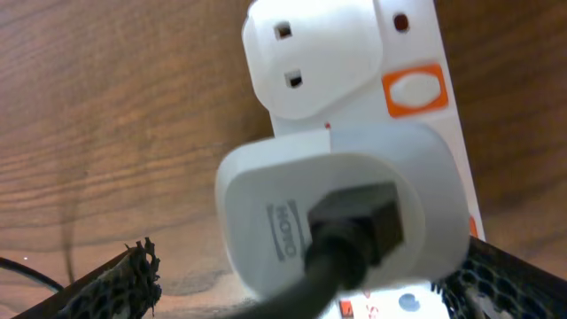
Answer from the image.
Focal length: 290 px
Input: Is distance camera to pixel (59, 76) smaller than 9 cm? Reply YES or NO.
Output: NO
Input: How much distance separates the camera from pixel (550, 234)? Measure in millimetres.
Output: Around 113 mm
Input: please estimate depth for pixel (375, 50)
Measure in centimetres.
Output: Around 9.5 cm
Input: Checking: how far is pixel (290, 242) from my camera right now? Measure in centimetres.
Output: Around 7.9 cm
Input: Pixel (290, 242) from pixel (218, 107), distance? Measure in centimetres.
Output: Around 9.2 cm
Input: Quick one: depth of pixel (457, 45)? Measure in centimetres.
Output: Around 11.7 cm
